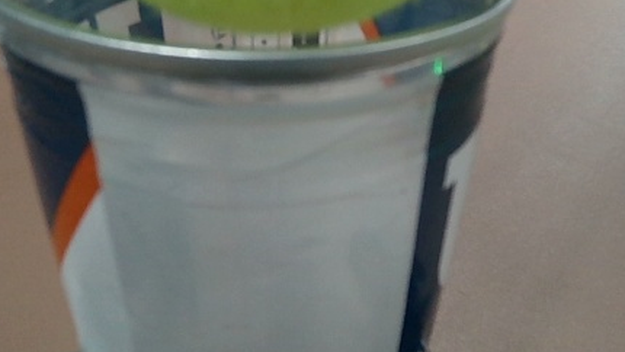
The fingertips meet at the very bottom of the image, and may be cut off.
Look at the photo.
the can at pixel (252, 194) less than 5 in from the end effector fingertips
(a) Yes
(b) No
(a)
